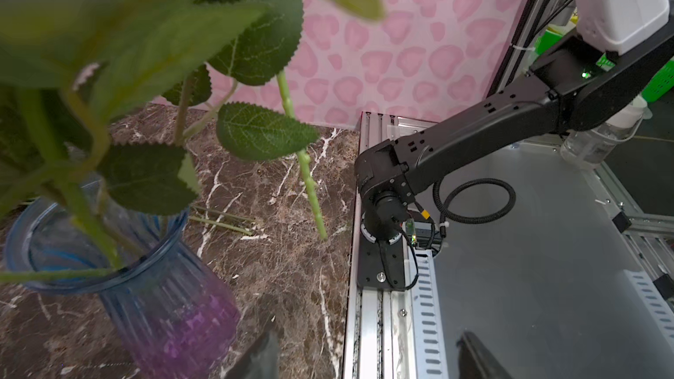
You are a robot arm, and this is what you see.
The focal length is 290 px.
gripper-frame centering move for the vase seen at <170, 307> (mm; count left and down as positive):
(+163, +111)
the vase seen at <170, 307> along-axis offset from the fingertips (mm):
111
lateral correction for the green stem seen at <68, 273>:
left
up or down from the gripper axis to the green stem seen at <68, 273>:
down
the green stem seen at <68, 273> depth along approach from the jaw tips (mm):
71
